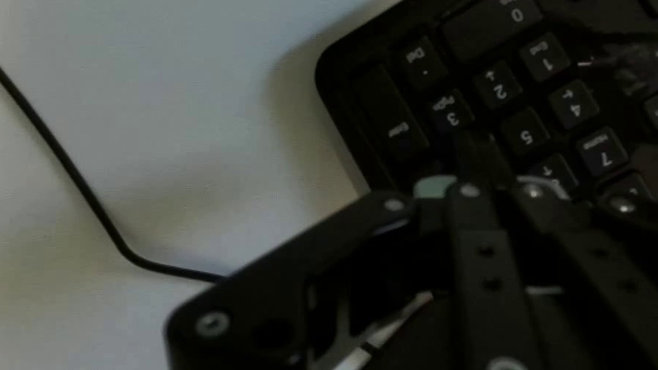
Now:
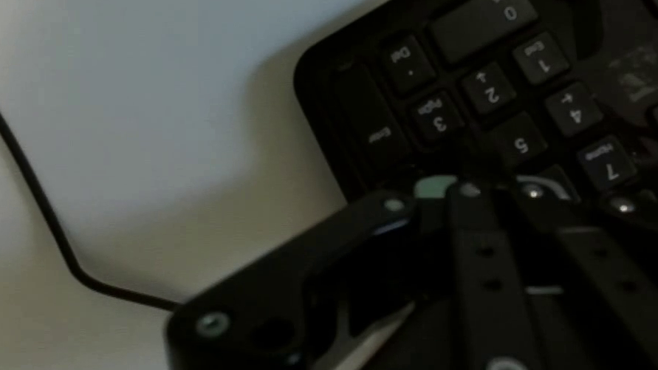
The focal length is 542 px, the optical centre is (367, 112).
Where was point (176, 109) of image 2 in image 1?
[202, 103]
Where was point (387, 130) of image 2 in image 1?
[405, 125]
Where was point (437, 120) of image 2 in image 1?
[450, 115]
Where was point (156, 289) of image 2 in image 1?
[198, 264]
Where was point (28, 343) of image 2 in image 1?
[85, 313]
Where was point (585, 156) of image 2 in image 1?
[583, 146]
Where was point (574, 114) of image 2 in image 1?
[574, 108]
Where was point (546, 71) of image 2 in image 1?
[550, 69]
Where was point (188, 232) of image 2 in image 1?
[223, 213]
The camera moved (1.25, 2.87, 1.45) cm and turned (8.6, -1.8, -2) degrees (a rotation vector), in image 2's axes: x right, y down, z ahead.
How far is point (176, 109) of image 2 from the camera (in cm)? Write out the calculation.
Same point in image 1: (202, 103)
Lens distortion: small
With the camera's turn undone = (202, 103) rotated by (-8.6, 1.8, 2) degrees = (218, 179)
Disparity in y = 179 - 109 = 70 px
Pixels from centre = 179 - 112 = 67 px
Depth = (focal length × move down - pixels from centre × move ahead) / disparity = (542 × 2.87 - 67 × 1.45) / 70 = (1555.54 - 97.15) / 70 = 1458.39 / 70 = 20.8 cm
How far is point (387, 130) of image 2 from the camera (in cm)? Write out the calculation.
Same point in image 1: (405, 125)
Lens distortion: small
With the camera's turn undone = (405, 125) rotated by (-8.6, 1.8, 2) degrees = (421, 209)
Disparity in y = 209 - 130 = 79 px
Pixels from centre = 209 - 112 = 97 px
Depth = (focal length × move down - pixels from centre × move ahead) / disparity = (542 × 2.87 - 97 × 1.45) / 79 = (1555.54 - 140.65) / 79 = 1414.89 / 79 = 17.9 cm
